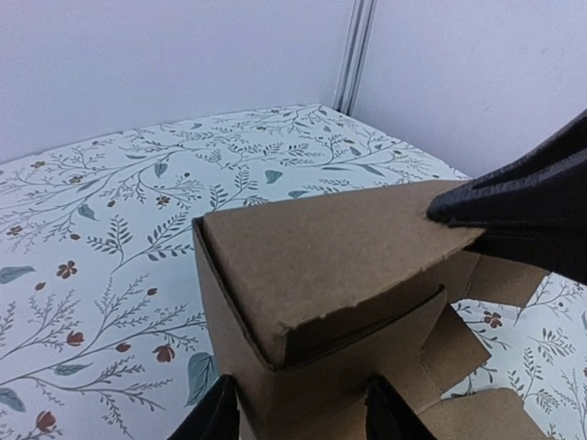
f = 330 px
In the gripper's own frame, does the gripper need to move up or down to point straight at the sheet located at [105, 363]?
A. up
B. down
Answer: B.
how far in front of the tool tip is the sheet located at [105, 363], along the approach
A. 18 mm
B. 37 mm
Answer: B.
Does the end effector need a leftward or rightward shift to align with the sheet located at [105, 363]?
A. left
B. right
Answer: A.
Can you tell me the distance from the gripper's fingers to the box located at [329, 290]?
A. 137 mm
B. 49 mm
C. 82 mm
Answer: B.
